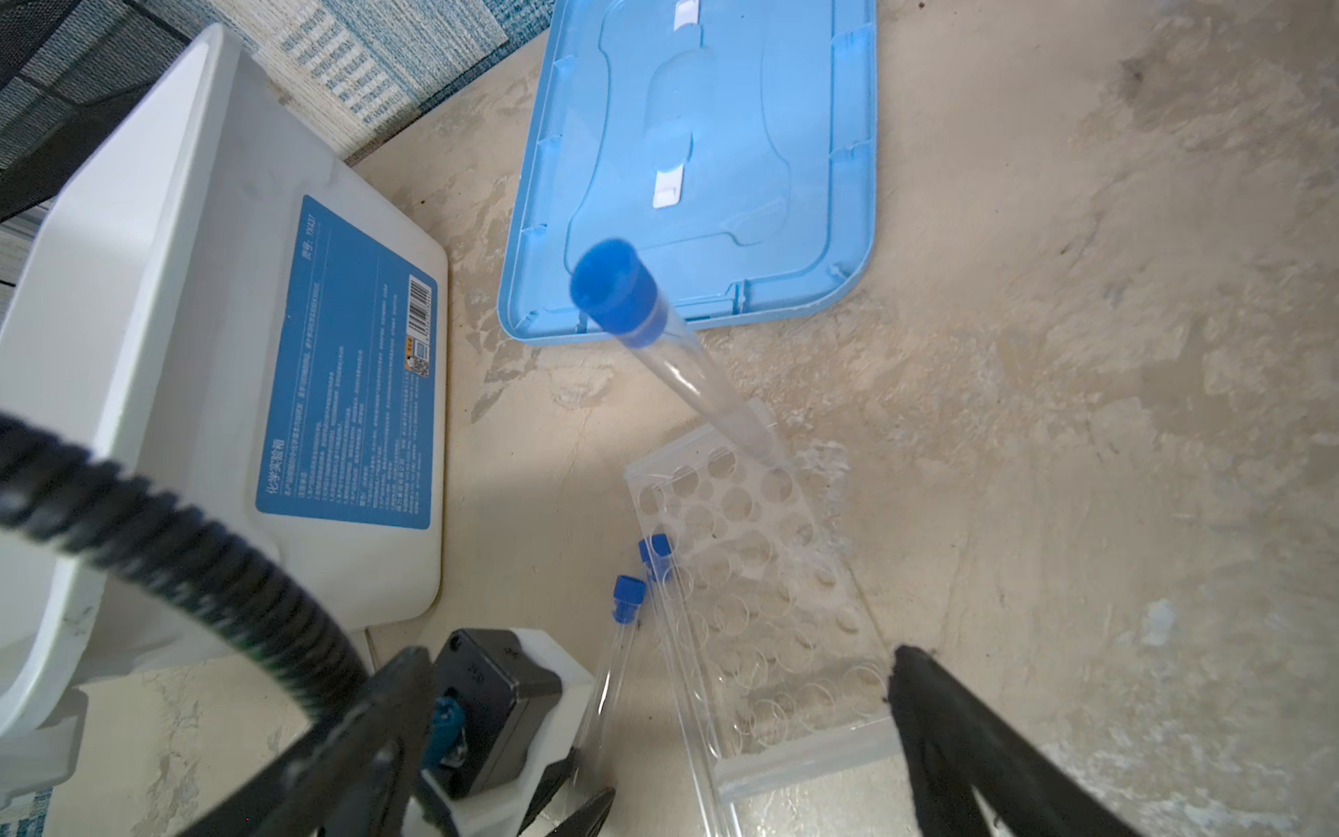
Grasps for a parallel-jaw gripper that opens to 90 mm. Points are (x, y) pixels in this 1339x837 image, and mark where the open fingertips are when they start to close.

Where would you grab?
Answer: [[595, 562], [679, 626]]

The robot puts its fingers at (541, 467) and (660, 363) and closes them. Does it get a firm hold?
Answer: No

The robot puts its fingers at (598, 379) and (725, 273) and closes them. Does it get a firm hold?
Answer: Yes

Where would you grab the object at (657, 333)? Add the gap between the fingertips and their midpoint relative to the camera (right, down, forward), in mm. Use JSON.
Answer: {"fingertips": [[639, 414], [663, 268]], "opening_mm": 38, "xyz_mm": [-3, -18, 121]}

